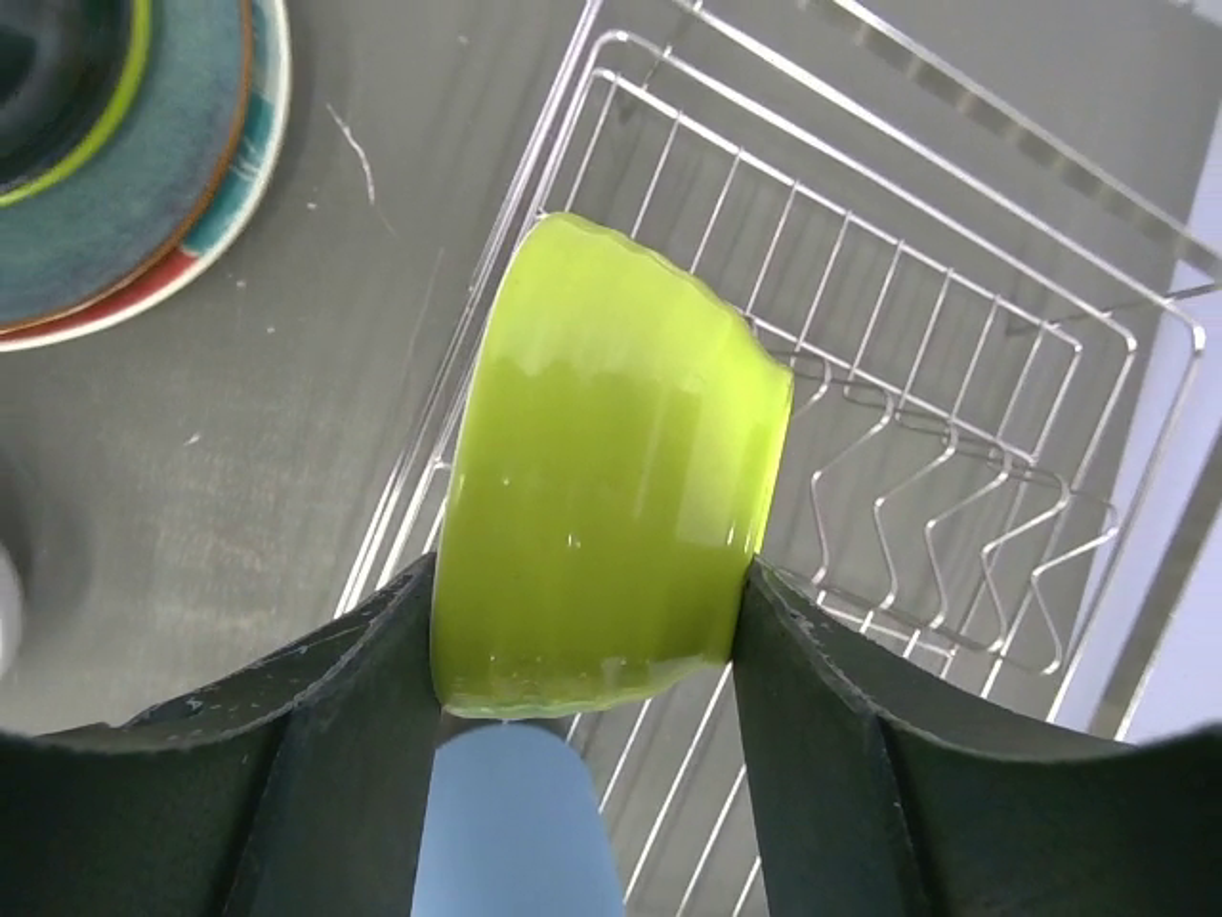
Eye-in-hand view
The green bowl near column 611, row 480 is roughly 5.5 cm across.
Looking at the green bowl near column 611, row 480 and the pink-rimmed plate near column 159, row 283, the one further back is the pink-rimmed plate.
Judging from the image, the green bowl near column 611, row 480 is about 8.5 cm long.
